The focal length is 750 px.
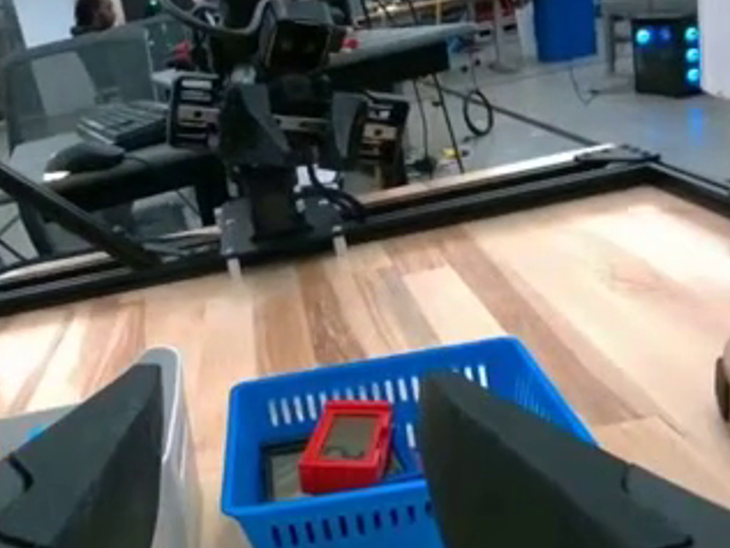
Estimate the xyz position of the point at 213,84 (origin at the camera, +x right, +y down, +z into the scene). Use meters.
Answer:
(-0.113, -0.141, 0.544)

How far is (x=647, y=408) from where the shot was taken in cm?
44.3

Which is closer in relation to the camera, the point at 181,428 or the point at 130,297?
the point at 181,428

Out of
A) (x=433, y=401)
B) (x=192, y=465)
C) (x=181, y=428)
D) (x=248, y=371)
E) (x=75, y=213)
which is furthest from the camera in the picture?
(x=75, y=213)

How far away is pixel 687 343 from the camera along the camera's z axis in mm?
501

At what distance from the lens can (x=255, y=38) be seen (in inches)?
23.19

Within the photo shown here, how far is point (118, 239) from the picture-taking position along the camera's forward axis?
0.742 meters

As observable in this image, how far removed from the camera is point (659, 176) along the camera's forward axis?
0.793 meters

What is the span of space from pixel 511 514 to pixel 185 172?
43.26 inches

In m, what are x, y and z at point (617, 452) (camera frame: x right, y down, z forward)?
(0.124, 0.090, 0.408)

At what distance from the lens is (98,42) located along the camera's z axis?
2014 millimetres

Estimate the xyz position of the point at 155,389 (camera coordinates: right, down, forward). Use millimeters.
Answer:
(-27, 15, 93)

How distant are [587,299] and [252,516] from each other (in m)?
0.354

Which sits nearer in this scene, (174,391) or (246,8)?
(174,391)

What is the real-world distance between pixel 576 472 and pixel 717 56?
0.314 metres

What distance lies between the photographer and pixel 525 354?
393 mm

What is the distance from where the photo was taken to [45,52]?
2.029m

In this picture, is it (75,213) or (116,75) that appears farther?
(116,75)

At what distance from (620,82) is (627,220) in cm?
456.4

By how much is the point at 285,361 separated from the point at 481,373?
18.2cm

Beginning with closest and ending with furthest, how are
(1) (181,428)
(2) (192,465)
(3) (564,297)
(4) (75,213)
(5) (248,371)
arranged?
(1) (181,428) < (2) (192,465) < (5) (248,371) < (3) (564,297) < (4) (75,213)

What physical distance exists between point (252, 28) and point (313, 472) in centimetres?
38.4

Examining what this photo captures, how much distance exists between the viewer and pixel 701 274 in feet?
1.950
